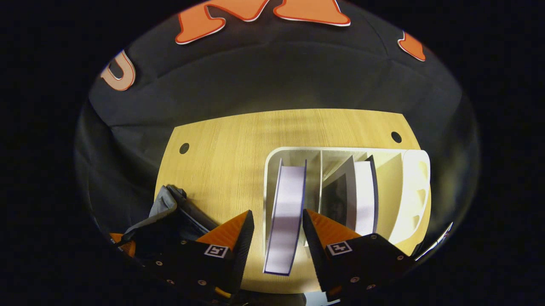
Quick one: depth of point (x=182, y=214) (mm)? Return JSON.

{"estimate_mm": 339}

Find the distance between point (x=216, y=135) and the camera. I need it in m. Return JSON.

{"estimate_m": 0.500}

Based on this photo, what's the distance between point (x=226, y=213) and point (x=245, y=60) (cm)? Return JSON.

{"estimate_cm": 48.1}

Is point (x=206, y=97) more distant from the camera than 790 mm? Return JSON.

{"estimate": false}

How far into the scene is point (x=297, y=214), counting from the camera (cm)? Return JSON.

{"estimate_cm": 13.6}

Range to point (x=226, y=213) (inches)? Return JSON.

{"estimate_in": 14.4}

